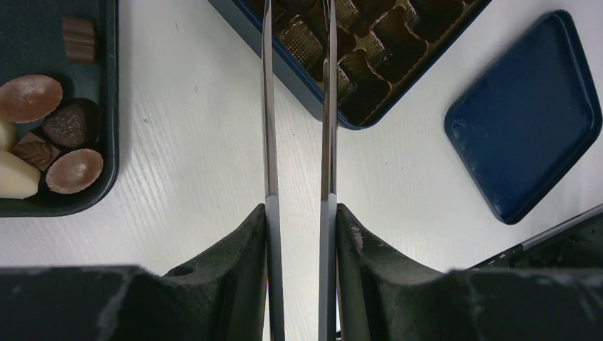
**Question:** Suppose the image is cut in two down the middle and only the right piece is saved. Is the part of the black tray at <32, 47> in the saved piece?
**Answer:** no

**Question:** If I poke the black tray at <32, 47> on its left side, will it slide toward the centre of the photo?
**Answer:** yes

